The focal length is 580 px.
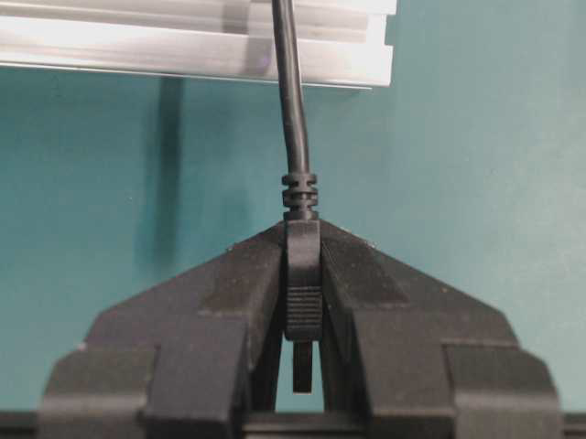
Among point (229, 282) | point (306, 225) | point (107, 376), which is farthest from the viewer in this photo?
point (306, 225)

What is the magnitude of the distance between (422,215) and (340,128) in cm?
4.0

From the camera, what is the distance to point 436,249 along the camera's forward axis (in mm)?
193

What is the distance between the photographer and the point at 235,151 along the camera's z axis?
0.180 metres

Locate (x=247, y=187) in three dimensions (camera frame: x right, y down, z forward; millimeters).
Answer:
(-11, -9, 182)

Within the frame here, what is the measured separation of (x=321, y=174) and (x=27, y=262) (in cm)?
9.5

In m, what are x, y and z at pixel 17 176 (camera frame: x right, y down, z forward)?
(-0.079, -0.012, 0.173)

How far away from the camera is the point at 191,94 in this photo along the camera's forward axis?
17.6cm

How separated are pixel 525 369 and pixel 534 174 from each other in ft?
0.463

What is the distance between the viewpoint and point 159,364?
0.225 ft

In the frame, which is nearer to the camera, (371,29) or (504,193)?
(371,29)

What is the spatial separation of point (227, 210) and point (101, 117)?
0.154ft

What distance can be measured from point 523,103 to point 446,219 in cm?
4.5

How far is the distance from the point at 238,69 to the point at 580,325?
0.150 meters

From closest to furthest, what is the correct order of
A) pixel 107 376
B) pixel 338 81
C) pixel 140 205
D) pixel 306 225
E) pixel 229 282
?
pixel 107 376 → pixel 229 282 → pixel 306 225 → pixel 338 81 → pixel 140 205

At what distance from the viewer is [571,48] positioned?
7.41 inches

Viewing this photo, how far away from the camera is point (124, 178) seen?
17.7 centimetres

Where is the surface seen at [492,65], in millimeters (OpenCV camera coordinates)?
(67, -48, 186)

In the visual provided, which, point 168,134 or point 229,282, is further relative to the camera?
point 168,134

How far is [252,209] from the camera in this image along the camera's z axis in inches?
7.21

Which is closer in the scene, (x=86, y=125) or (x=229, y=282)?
(x=229, y=282)

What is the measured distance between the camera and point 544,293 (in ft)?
0.661

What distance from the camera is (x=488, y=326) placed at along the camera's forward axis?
0.248 feet
